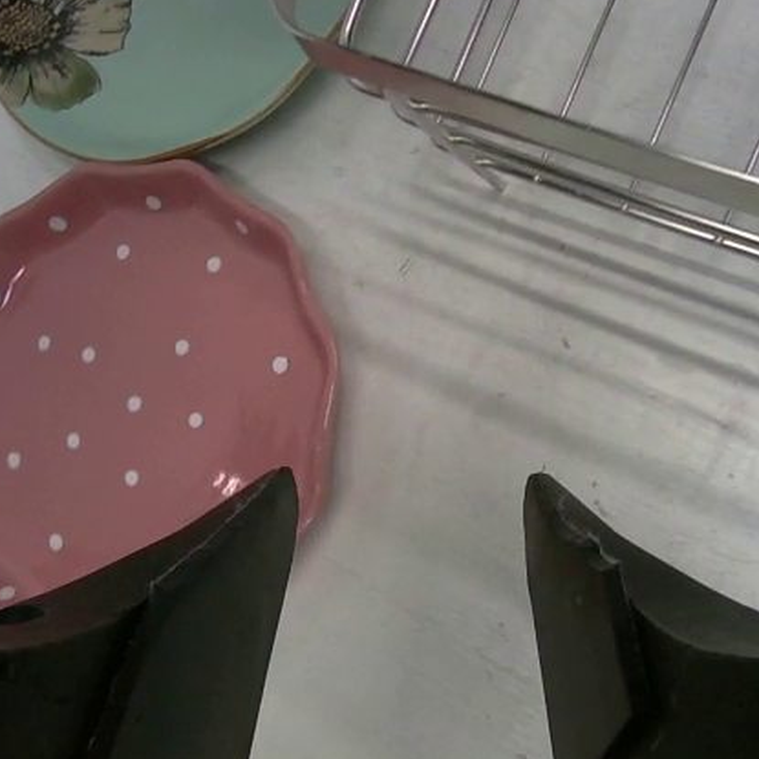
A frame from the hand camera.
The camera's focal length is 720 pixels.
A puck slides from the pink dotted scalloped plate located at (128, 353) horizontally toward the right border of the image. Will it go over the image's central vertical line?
yes
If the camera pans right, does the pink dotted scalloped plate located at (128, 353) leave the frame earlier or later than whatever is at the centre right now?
earlier
